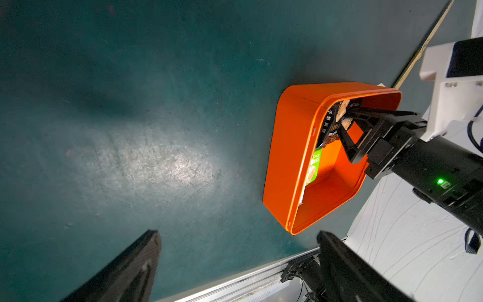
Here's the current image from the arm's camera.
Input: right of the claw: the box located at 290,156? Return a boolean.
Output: True
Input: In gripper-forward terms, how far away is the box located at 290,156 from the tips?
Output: About 10.3 cm along the axis.
